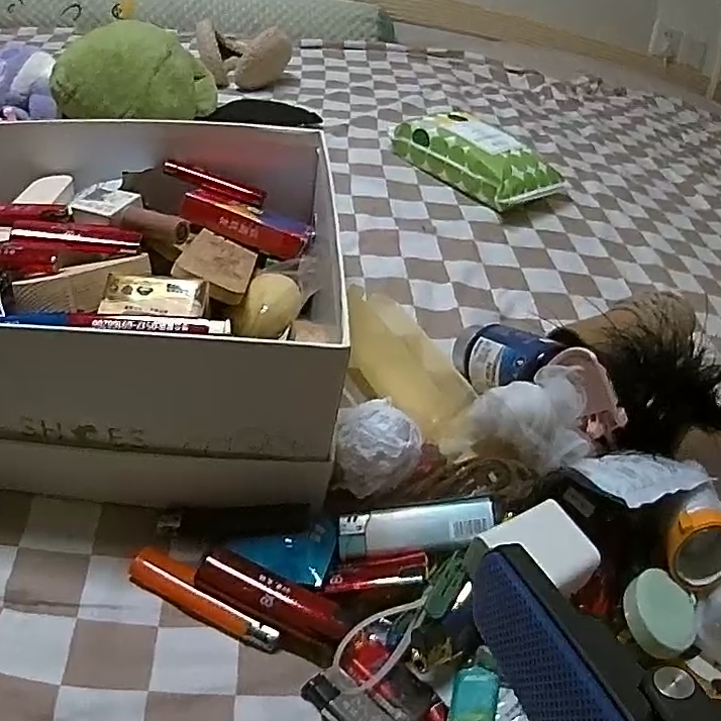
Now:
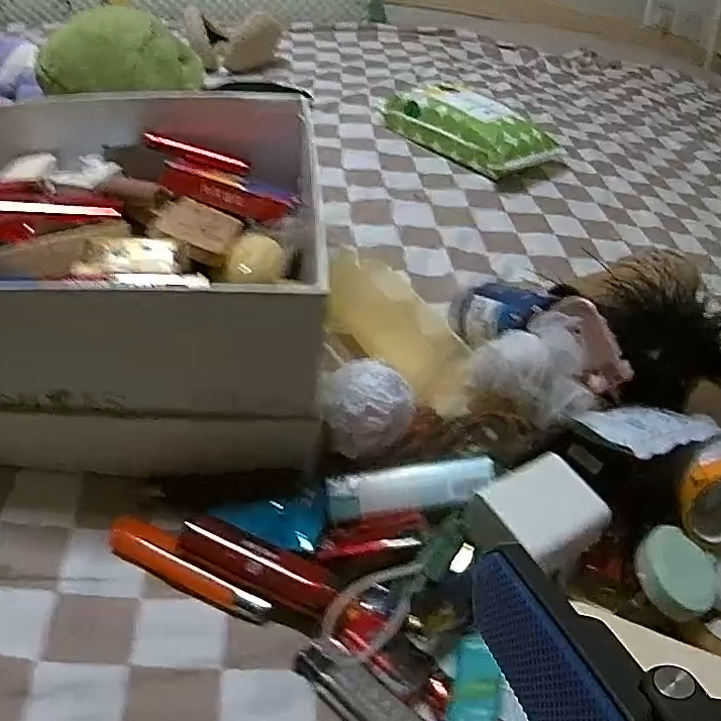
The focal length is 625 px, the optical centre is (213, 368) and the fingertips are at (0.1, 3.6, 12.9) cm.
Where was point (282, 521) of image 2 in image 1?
[293, 555]
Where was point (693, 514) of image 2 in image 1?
[678, 558]
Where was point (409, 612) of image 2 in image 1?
[411, 645]
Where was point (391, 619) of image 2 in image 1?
[394, 651]
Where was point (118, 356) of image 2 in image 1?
[142, 397]
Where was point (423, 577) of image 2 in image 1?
[424, 613]
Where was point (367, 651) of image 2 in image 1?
[371, 681]
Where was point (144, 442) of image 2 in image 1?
[163, 477]
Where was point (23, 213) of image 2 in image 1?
[43, 240]
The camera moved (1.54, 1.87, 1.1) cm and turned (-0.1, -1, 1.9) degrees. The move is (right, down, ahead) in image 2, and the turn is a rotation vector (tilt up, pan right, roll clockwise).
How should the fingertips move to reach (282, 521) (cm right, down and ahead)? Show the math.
Same point in image 1: (293, 555)
Lens distortion: too large to triangulate
Estimated depth ≈ 28.1 cm
Right of the camera ≈ 3.2 cm
Down from the camera ≈ 7.0 cm
From the fingertips = (right, down, depth) − fingertips = (3.2, 7.0, 28.1) − (0.1, 3.6, 12.9) = (3.1, 3.4, 15.2) cm
Between the fingers? no
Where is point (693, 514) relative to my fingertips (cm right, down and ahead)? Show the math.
Same point in image 1: (678, 558)
Lens distortion: too large to triangulate
Estimated depth ≈ 23.0 cm
Right of the camera ≈ 23.2 cm
Down from the camera ≈ 7.0 cm
From the fingertips = (right, down, depth) − fingertips = (23.2, 7.0, 23.0) − (0.1, 3.6, 12.9) = (23.1, 3.4, 10.1) cm
Between the fingers? no
